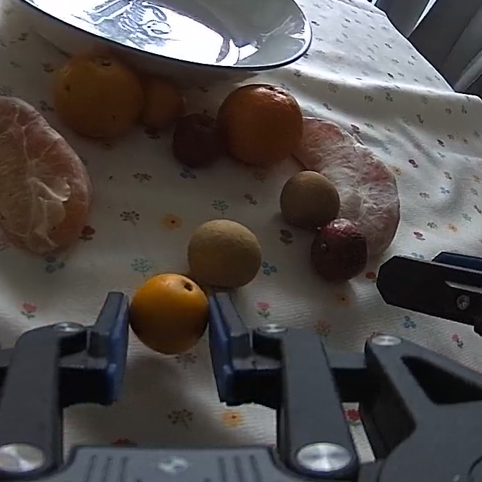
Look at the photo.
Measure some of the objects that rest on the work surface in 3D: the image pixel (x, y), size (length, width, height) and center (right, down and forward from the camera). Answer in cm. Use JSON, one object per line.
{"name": "round tan fruit", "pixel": [222, 253], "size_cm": [2.7, 1.7, 2.0], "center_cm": [-0.7, 0.7, 19.5]}

